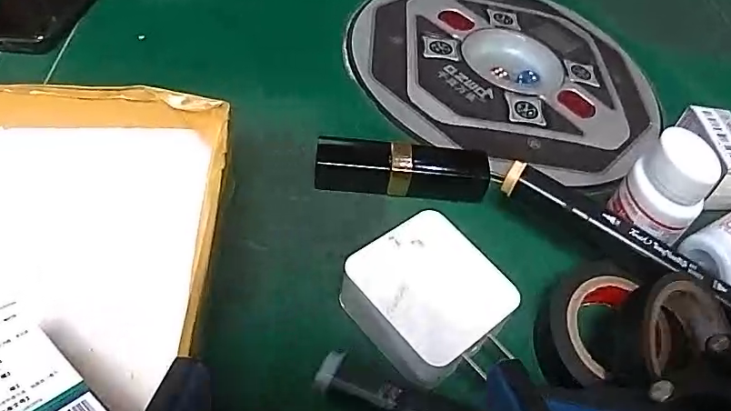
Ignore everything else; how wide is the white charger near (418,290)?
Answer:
About 46 mm across.
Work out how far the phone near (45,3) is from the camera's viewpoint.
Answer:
Its depth is about 292 mm.
